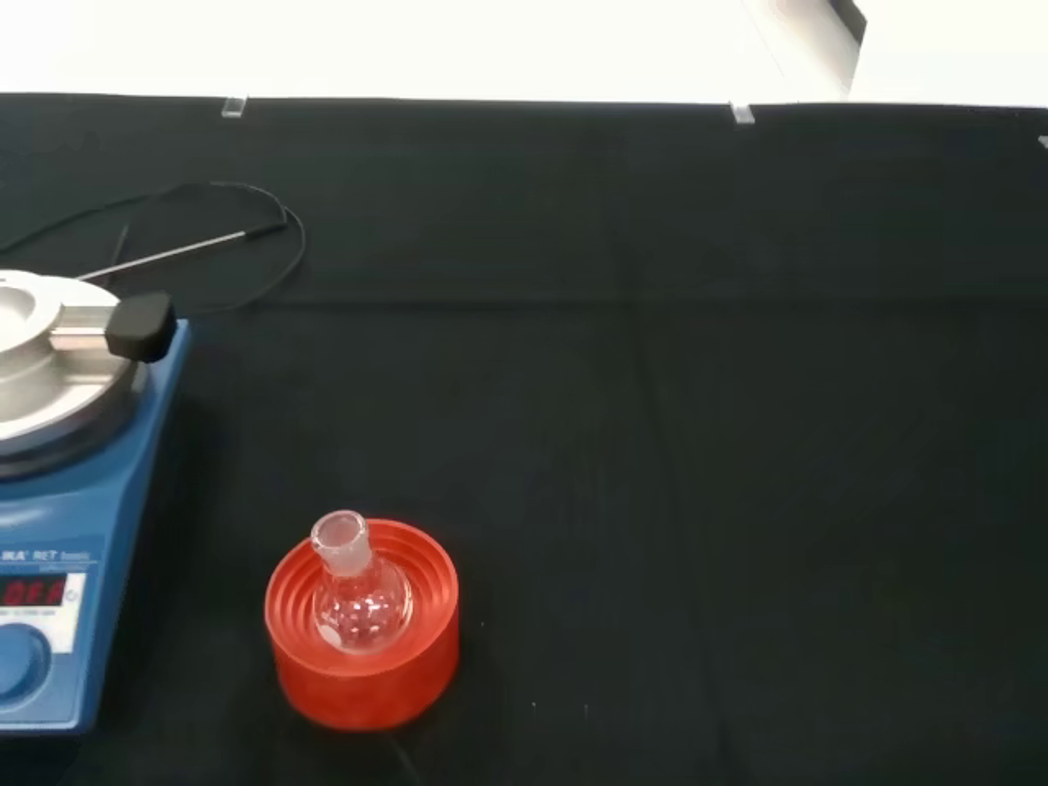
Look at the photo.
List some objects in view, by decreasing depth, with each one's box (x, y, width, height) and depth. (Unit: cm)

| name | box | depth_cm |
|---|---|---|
| blue hot plate stirrer | [0, 270, 188, 465] | 54.3 |
| glass round-bottom flask | [311, 511, 102, 142] | 48.4 |
| red flask stand | [265, 519, 193, 211] | 47.5 |

